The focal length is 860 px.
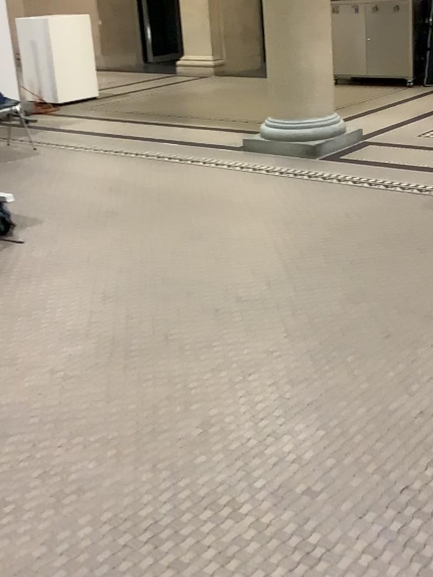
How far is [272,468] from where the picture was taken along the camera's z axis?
2679mm

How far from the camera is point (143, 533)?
2.45 metres

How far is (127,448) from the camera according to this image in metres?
2.86

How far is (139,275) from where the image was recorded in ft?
14.2

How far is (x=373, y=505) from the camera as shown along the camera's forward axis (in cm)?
246

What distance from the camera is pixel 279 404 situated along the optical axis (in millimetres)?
3044

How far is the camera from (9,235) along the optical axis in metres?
5.08

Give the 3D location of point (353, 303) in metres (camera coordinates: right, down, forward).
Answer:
(0.61, 0.07, 3.81)

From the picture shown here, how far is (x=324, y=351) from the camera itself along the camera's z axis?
3.39 metres

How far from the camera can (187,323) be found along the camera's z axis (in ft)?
12.3
